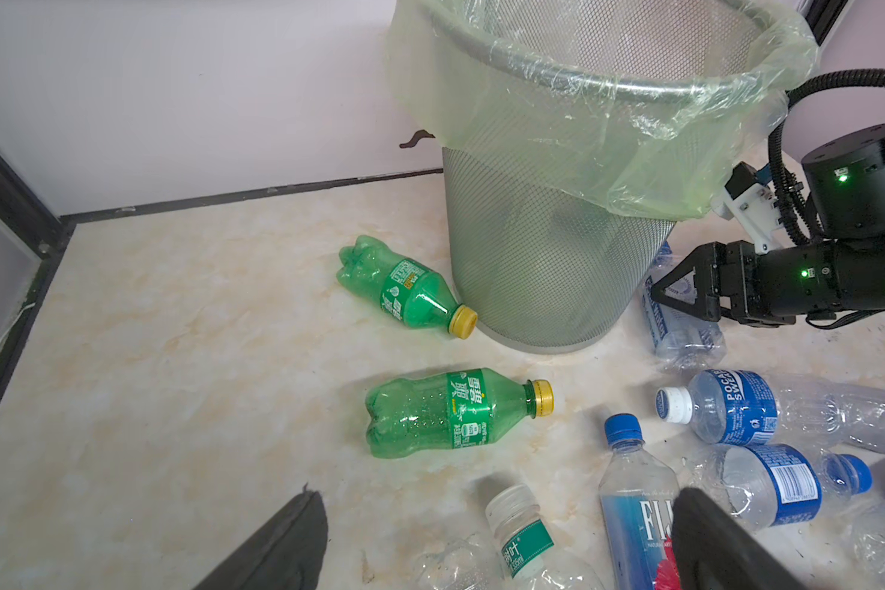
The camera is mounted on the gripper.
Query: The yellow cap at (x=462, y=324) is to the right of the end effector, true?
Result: no
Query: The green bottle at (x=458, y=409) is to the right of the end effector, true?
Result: no
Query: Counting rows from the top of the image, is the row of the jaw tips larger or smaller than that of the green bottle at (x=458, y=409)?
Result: larger
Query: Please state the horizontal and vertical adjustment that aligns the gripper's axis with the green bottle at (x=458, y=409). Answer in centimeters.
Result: 2.6 to the left, 14.4 down
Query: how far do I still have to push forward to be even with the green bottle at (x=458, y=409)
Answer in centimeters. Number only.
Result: 19.0
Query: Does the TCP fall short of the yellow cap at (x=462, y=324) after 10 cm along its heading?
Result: yes
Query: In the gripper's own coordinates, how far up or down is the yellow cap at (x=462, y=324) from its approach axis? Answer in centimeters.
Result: 12.5 down
